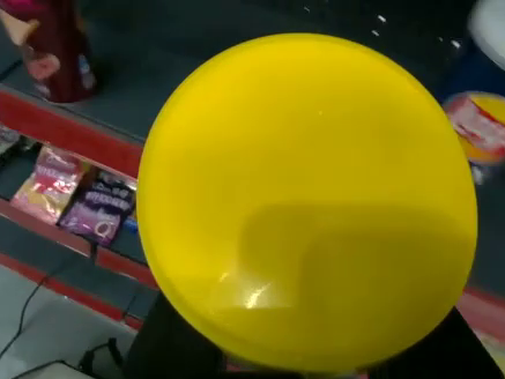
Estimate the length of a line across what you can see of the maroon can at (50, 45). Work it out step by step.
Actual size ~ 5.7 cm
Endpoints: (22, 55), (84, 34)
Size in the image = sqrt((84 - 22)**2 + (55 - 34)**2) = 65 px
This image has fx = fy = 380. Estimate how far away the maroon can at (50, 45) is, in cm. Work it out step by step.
Depth = focal length * actual size / size in the image = 380 * 5.7 / 65 = 33.3 cm
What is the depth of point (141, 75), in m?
0.432
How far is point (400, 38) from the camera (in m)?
0.494
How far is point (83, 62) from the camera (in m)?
0.371
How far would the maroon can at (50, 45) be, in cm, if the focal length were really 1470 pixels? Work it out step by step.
Depth = focal length * actual size / size in the image = 1470 * 5.7 / 65 = 128.9 cm
